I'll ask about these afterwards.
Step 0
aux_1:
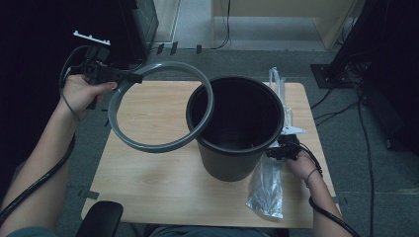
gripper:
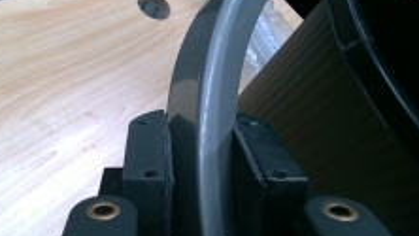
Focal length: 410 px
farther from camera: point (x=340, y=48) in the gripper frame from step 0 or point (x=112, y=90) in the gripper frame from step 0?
Point (x=112, y=90) in the gripper frame from step 0.

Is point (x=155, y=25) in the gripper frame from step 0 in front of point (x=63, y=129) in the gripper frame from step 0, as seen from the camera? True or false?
False.

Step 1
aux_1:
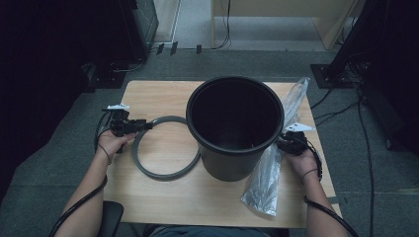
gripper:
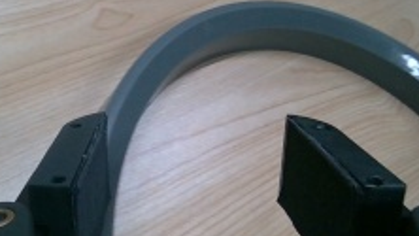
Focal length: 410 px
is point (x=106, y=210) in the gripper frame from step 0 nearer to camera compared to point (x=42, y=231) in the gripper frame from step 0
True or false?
True.

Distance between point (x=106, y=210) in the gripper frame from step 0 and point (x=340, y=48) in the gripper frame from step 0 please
197 millimeters.

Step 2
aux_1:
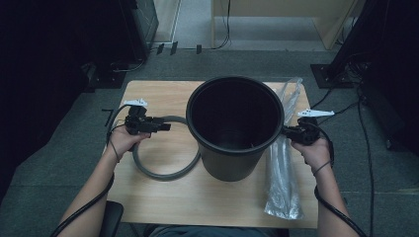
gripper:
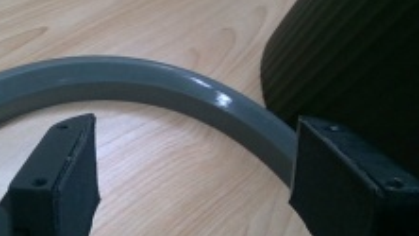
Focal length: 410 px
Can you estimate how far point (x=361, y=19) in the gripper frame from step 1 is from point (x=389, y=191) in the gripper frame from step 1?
229 millimeters.

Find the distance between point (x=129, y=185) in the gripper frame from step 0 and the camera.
73 millimeters.

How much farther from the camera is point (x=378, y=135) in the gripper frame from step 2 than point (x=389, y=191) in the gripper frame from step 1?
137 millimeters.

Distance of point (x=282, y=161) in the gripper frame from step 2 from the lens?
236 millimeters.

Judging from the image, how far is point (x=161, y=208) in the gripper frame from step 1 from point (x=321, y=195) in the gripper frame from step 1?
72 millimeters.

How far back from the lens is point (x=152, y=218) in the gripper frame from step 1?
141 millimeters.

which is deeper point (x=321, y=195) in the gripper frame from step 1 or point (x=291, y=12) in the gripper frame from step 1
Point (x=291, y=12) in the gripper frame from step 1.

